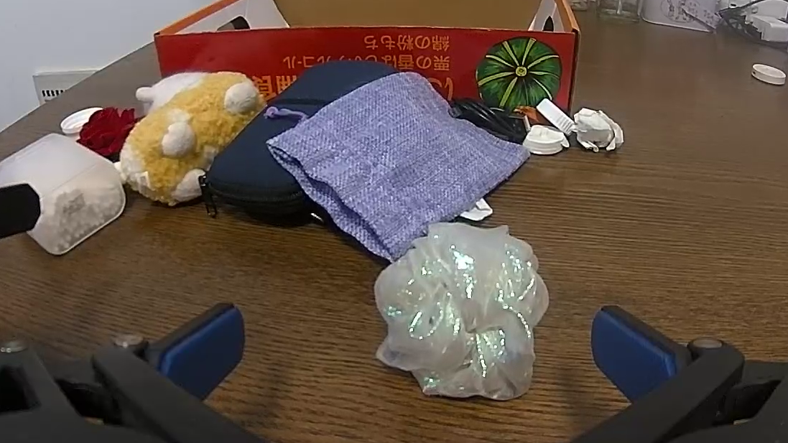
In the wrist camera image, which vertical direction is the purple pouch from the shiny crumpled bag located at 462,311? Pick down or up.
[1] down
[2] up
[2]

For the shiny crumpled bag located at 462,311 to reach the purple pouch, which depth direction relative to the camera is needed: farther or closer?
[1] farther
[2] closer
[1]

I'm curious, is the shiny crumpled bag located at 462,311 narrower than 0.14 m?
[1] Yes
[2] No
[1]

